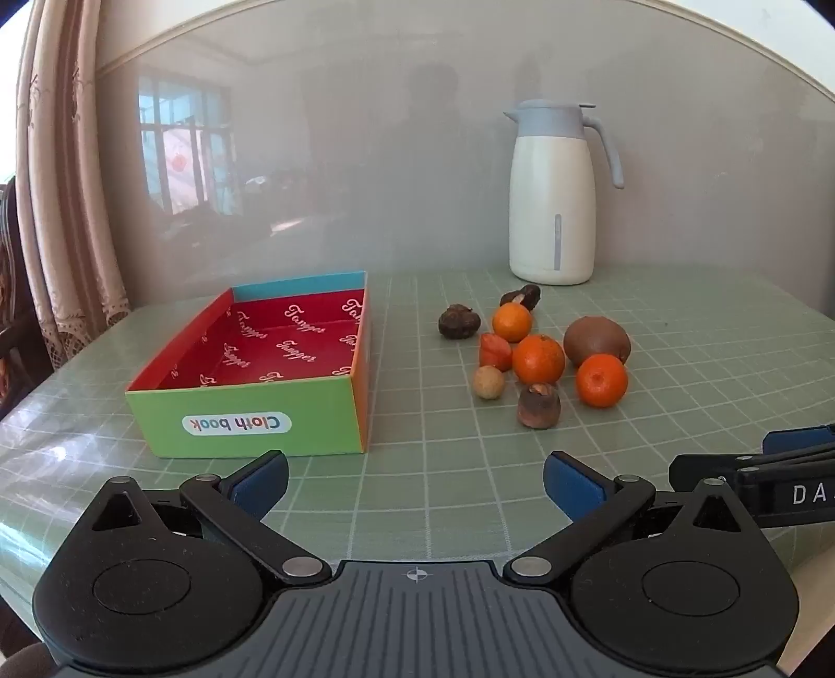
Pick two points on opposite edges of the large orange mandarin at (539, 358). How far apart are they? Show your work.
Real size ~ 4.0 cm
Endpoints: (512, 361), (565, 357)
Size in the image = sqrt((565 - 512)**2 + (361 - 357)**2) = 53 px
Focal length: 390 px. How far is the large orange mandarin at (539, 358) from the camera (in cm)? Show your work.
Depth = focal length * real size / size in the image = 390 * 4.0 / 53 = 29.4 cm
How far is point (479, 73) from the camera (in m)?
0.467
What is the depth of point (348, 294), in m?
0.411
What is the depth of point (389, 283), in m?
0.540
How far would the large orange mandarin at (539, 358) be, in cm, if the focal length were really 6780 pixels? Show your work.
Depth = focal length * real size / size in the image = 6780 * 4.0 / 53 = 511.7 cm
